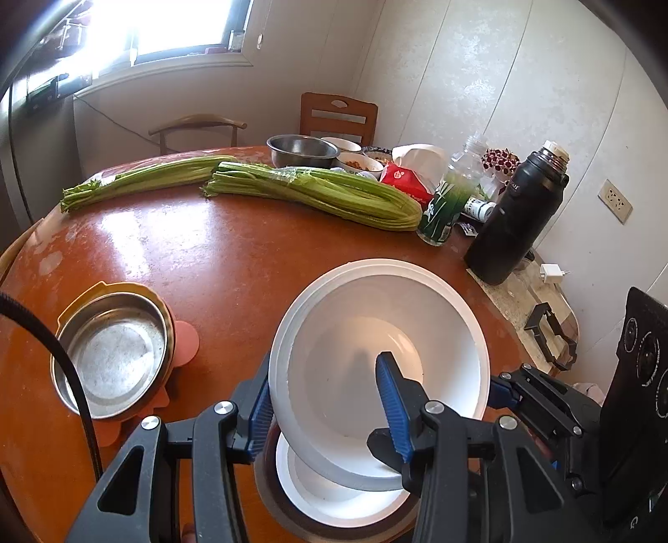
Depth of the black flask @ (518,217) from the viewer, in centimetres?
33.2 centimetres.

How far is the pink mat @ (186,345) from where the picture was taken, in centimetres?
20.7 centimetres.

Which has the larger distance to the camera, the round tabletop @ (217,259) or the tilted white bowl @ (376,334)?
The round tabletop.

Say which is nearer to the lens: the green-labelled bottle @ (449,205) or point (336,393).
Point (336,393).

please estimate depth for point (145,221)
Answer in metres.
0.335 metres.

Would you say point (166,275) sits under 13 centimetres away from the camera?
No.

